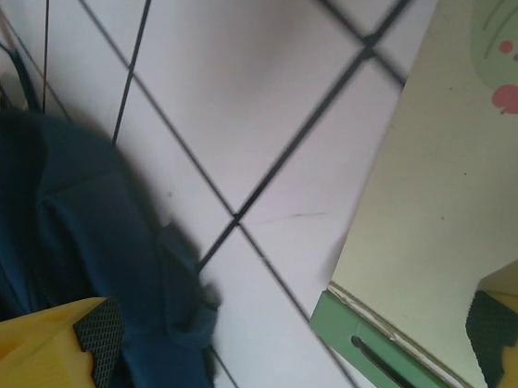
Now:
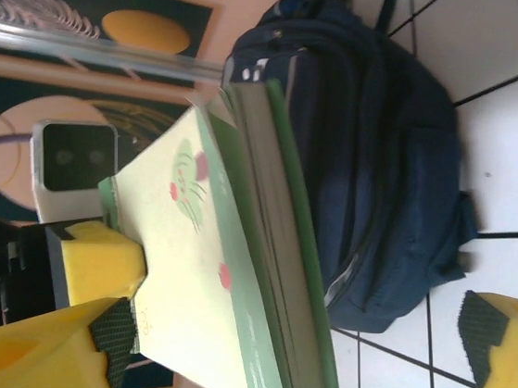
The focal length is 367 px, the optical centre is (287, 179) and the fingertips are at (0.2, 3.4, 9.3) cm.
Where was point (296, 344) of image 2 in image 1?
out of view
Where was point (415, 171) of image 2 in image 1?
[78, 239]
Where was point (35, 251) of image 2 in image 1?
out of view
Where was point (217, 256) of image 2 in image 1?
out of view
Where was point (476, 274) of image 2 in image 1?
[227, 303]
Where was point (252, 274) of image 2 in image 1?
out of view
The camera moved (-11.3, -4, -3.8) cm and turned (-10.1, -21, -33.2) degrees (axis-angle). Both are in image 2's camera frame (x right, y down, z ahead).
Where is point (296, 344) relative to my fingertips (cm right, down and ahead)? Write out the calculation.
Match in image 1: out of view, so can't triangulate
Depth ~ 9.3 cm
Right of the camera = (x - centre x) * depth / focal length = (296 - 287) * 9.3 / 367 = 0.2 cm
Down from the camera = (y - centre y) * depth / focal length = (344 - 179) * 9.3 / 367 = 4.2 cm
From the fingertips = (right, down, depth) - fingertips = (0.2, 4.2, 9.3) - (0.2, 3.4, 9.3) = (0.0, 0.8, 0.0) cm
Would the fingertips close on that exact spot? yes
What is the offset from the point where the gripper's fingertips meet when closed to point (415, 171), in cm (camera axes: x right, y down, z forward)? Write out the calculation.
Match in image 1: (78, 239)
Lens distortion: small
With the camera's turn undone = (78, 239) rotated by (10.1, 21, 33.2) degrees = (242, 99)
Disparity in x = 242 - 415 = -173 px
Pixels from centre = 242 - 287 = -45 px
Depth = (focal length * move right - pixels from centre * move ahead) / disparity = (367 * (-11.3) - (-45) * (-3.8)) / (-173) = (-4147.1 - 171) / (-173) = -4318.1 / (-173) = 25.0 cm
Right of the camera = (x - centre x) * depth / focal length = (415 - 287) * 25.0 / 367 = 8.7 cm
Down from the camera = (y - centre y) * depth / focal length = (171 - 179) * 25.0 / 367 = -0.5 cm
From the fingertips = (right, down, depth) - fingertips = (8.7, -0.5, 25.0) - (0.2, 3.4, 9.3) = (8.5, -3.9, 15.7) cm
Would the fingertips close on that exact spot? no
